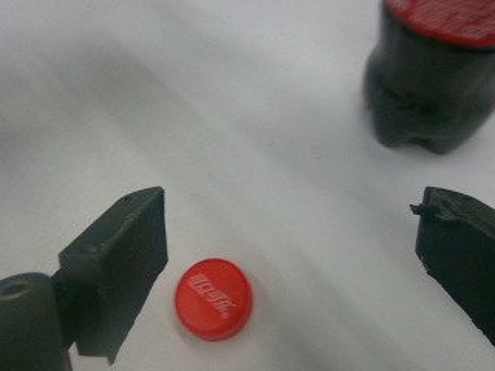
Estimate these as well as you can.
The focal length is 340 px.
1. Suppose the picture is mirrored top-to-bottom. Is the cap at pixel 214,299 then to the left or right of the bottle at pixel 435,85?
left
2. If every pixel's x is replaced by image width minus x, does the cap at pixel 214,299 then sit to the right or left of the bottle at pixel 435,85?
right
